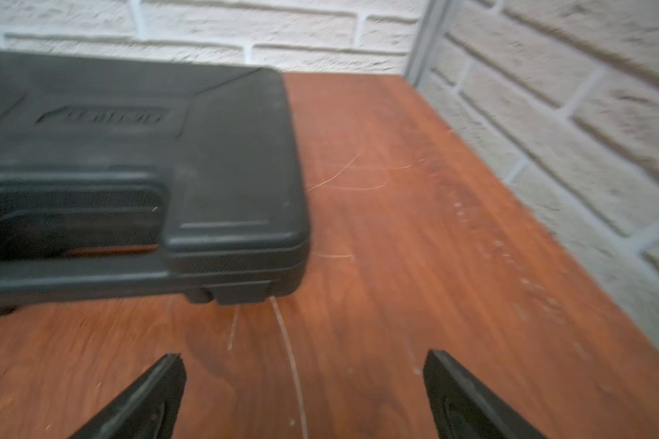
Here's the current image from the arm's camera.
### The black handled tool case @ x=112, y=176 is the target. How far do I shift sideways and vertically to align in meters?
0.101 metres left, 0.049 metres up

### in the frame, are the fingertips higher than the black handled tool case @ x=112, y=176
no

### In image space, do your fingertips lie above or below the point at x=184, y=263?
below

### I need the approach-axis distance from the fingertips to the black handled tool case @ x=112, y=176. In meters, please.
0.064 metres

